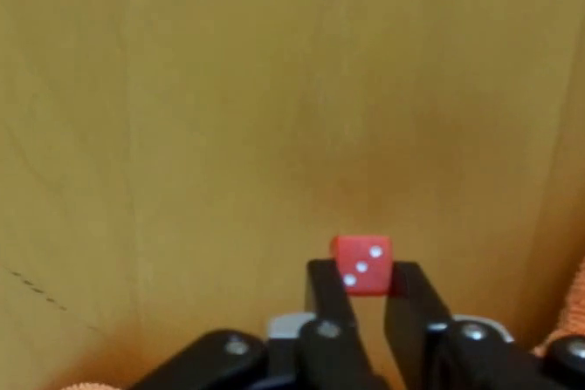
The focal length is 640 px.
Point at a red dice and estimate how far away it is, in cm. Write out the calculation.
Location: (364, 263)
Endpoints: (362, 235), (362, 296)
Apparent size = 296 - 235 = 61 px
Physical size ≈ 1.6 cm
Depth = focal length × physical size / apparent size = 640 × 1.6 / 61 = 16.8 cm
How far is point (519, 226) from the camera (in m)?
0.20
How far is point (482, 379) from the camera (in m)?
0.10
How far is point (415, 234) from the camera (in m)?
0.20
